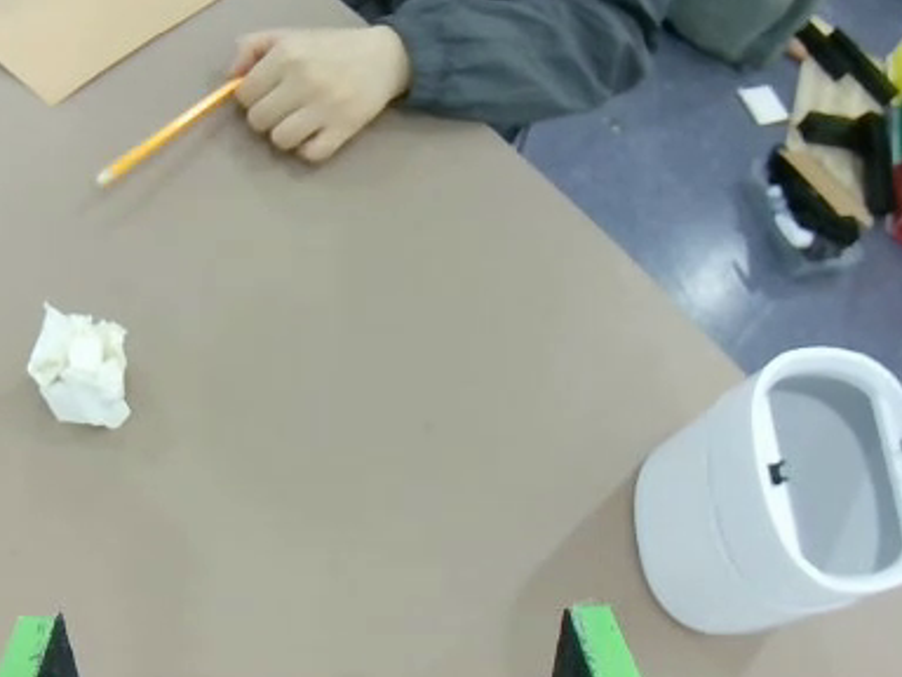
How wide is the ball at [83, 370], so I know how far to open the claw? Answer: Around 5.4 cm, I'd say.
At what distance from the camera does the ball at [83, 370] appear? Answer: Its depth is about 44.7 cm.
